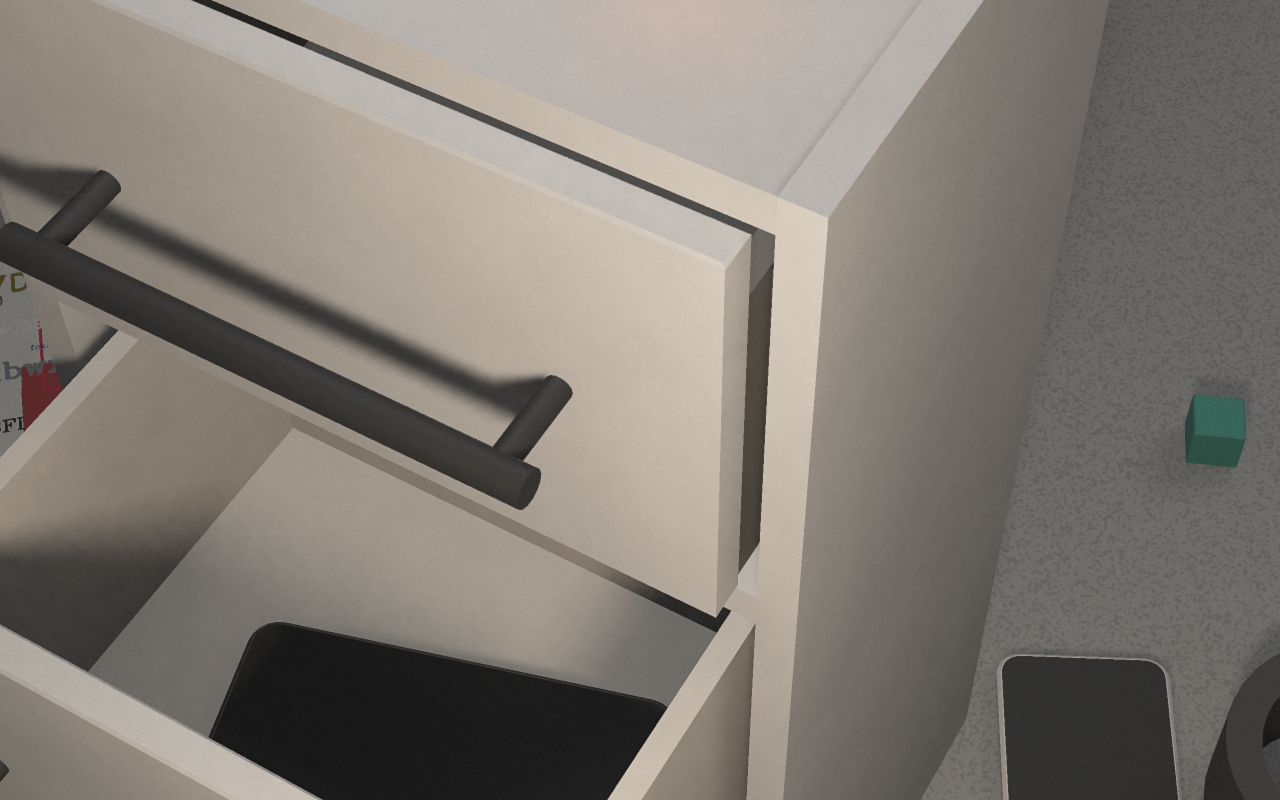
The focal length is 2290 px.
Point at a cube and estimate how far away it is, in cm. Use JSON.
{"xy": [1215, 431], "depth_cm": 102.1}
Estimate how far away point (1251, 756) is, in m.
0.892
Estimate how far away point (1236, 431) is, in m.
1.020
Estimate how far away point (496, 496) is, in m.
0.544
